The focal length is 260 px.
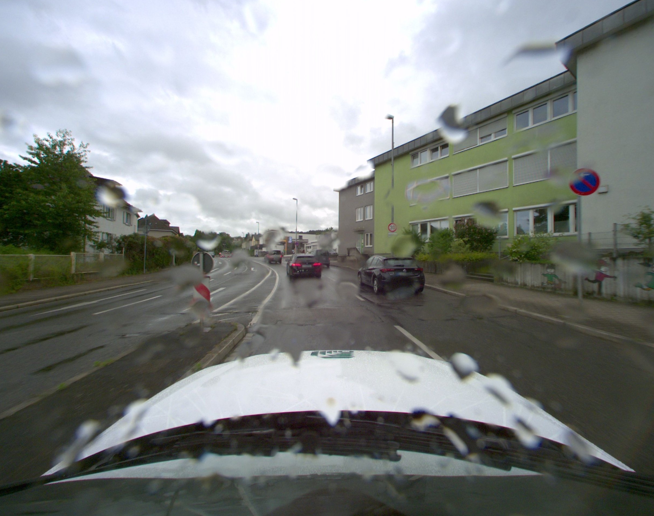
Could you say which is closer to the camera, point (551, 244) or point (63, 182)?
point (551, 244)

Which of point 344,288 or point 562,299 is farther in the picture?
point 344,288

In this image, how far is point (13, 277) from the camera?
1050cm

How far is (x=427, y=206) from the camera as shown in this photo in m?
21.2

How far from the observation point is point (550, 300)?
7.17 m

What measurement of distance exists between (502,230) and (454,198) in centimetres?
402

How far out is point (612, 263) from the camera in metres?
7.17

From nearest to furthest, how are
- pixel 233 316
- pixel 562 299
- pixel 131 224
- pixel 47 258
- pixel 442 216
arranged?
pixel 233 316, pixel 562 299, pixel 47 258, pixel 442 216, pixel 131 224

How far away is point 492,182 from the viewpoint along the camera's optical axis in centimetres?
1708

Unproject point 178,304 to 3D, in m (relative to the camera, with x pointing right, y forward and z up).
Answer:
(-2.67, 4.80, -0.83)

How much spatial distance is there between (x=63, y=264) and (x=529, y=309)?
1856 centimetres

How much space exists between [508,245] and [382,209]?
15421mm

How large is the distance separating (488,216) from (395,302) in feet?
42.5

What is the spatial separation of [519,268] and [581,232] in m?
4.48

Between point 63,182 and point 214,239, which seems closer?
point 214,239

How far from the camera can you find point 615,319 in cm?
514

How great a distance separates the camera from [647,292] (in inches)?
253

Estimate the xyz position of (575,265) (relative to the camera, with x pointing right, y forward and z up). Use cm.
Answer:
(761, 796, -22)

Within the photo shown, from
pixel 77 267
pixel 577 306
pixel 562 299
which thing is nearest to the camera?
pixel 577 306

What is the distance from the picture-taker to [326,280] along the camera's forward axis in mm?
14584

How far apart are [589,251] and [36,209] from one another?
26714 millimetres

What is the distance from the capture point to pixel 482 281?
459 inches

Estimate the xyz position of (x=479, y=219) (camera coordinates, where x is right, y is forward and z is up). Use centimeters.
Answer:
(1028, 1751, 256)
